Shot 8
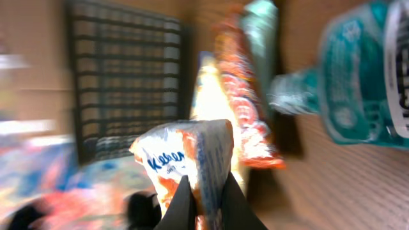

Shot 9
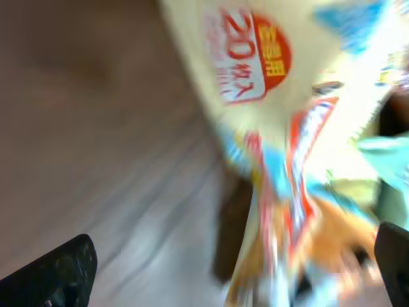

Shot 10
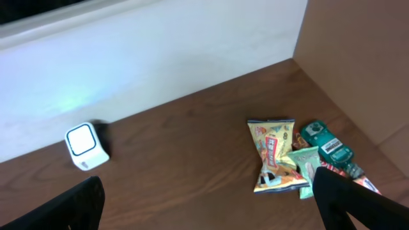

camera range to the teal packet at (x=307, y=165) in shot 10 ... 21.5 in
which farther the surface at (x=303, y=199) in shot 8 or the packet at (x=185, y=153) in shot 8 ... the surface at (x=303, y=199) in shot 8
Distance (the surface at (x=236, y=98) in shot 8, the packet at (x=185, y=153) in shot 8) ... 5.3 in
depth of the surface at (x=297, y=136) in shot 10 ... 24.4 in
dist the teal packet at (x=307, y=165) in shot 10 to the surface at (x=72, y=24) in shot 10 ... 26.1 in
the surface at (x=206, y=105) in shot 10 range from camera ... 28.6 in
